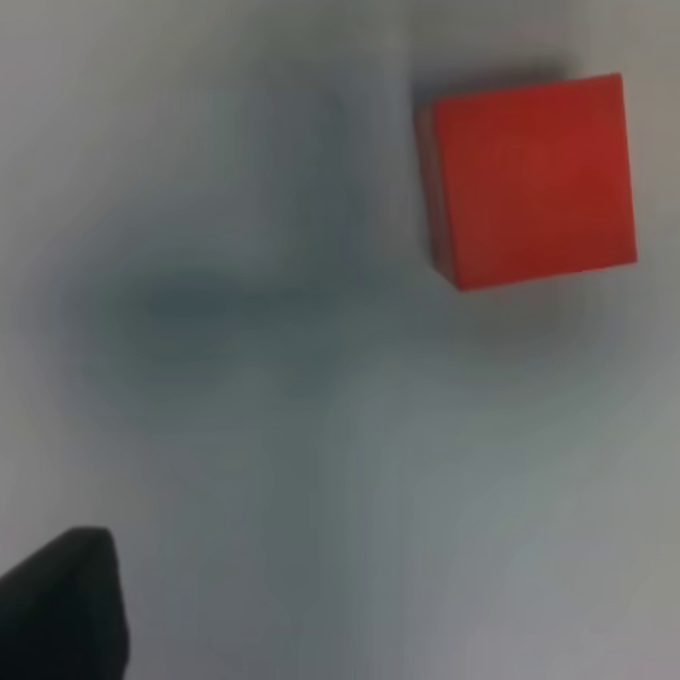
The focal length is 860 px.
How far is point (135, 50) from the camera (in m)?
0.204
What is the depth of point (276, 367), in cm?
21.8
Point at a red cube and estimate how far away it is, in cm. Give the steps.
Position in the image: (536, 176)
Edges: (516, 85), (542, 277)
Span in the image = sqrt((542 - 516)**2 + (277 - 85)**2) = 194 px
True span ~ 4.0 cm
Depth = focal length * true span / span in the image = 860 * 4.0 / 194 = 17.7 cm
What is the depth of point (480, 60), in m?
0.213
